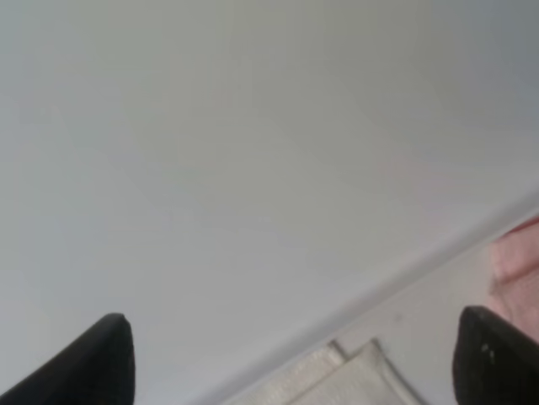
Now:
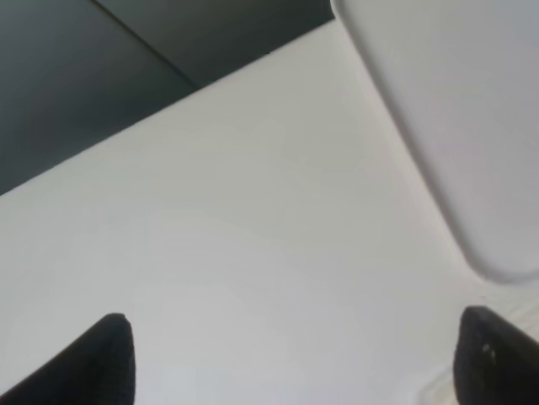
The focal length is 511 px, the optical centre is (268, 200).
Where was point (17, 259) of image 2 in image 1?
out of view
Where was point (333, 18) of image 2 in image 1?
out of view
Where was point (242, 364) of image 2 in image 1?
out of view
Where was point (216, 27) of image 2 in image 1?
out of view
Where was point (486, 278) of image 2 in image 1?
out of view
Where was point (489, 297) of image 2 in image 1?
out of view
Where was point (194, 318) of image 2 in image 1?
out of view
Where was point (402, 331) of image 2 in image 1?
out of view
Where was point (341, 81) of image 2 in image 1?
out of view
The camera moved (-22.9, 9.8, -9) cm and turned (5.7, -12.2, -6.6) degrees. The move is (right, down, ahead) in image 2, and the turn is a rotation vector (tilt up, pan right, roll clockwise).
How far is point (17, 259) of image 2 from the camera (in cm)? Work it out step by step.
In image 1: out of view, so can't triangulate
Depth by eye ≈ 41.3 cm
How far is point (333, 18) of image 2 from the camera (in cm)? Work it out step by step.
In image 1: out of view, so can't triangulate
Depth by eye ≈ 38.1 cm
